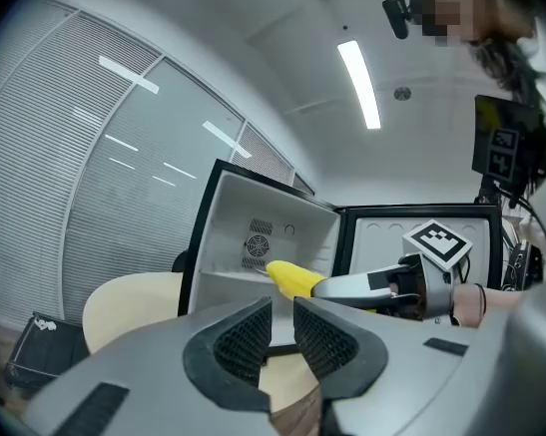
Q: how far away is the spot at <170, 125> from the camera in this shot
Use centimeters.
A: 100 cm
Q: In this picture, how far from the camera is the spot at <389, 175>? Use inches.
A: 85 in
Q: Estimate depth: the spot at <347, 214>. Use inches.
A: 17 in
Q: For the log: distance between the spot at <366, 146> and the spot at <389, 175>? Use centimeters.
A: 81 cm
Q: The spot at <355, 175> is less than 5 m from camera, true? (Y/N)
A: Y
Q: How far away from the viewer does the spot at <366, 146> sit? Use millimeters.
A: 2549 mm
